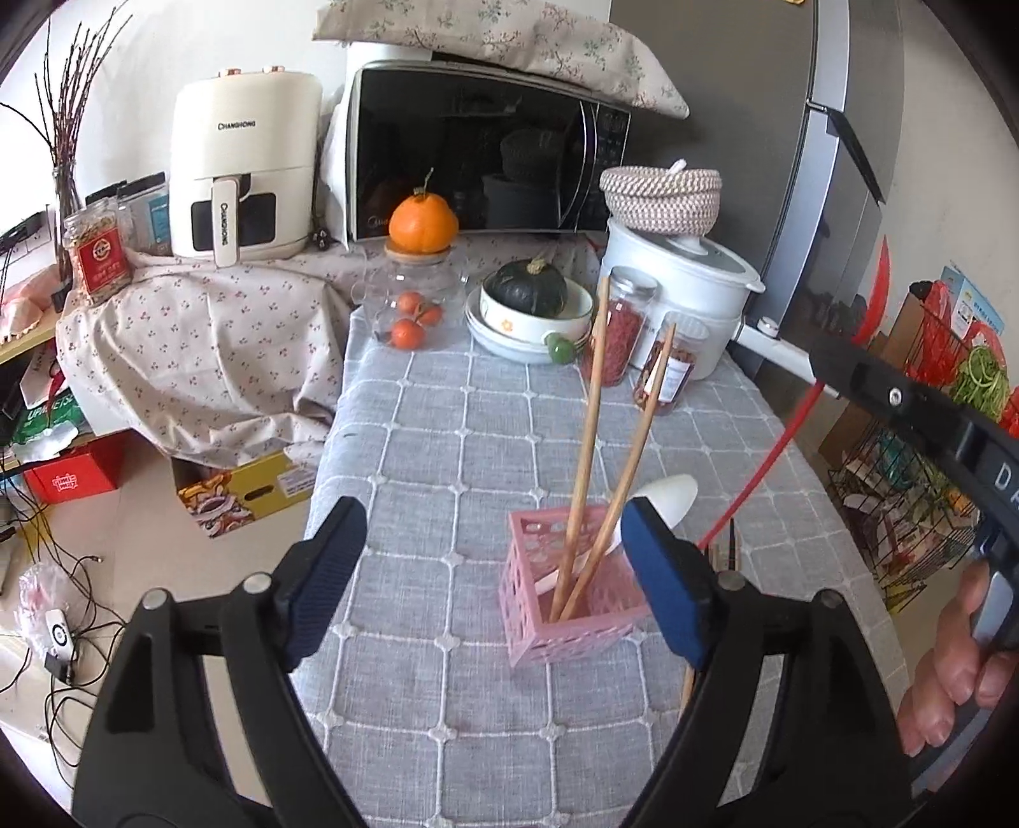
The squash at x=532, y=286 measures 95mm across.
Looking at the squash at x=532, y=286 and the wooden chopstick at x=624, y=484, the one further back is the squash.
